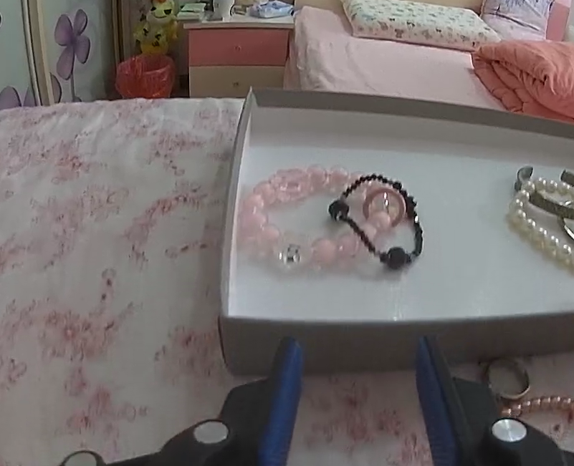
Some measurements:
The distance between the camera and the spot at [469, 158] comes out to thirty-one centimetres.
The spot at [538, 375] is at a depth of seventeen centimetres.
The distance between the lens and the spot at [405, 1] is one hundred eighty-three centimetres.
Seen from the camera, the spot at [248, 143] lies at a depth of thirty centimetres.
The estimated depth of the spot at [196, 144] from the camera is thirty-one centimetres.
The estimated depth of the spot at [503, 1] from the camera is one hundred seventy-six centimetres.
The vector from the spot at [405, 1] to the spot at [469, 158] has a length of one hundred eighty-nine centimetres.
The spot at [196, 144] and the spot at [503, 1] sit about two hundred eleven centimetres from each other.
